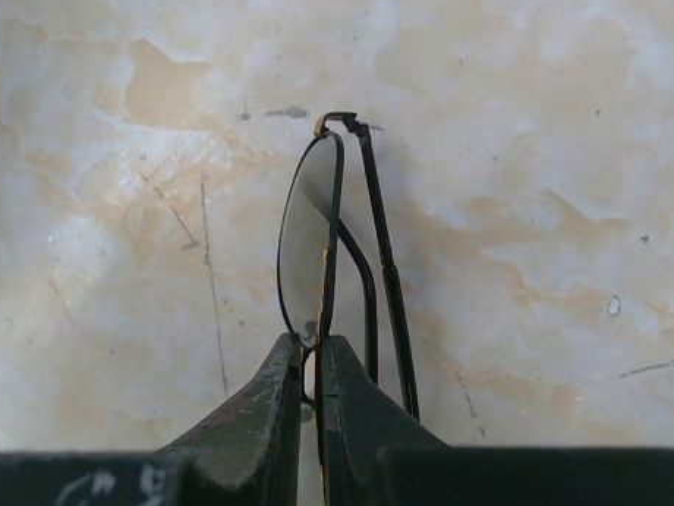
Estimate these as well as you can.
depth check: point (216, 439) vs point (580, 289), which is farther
point (580, 289)

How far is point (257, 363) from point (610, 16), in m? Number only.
0.160

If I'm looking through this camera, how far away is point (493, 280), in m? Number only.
0.183

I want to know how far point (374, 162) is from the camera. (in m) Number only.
0.191

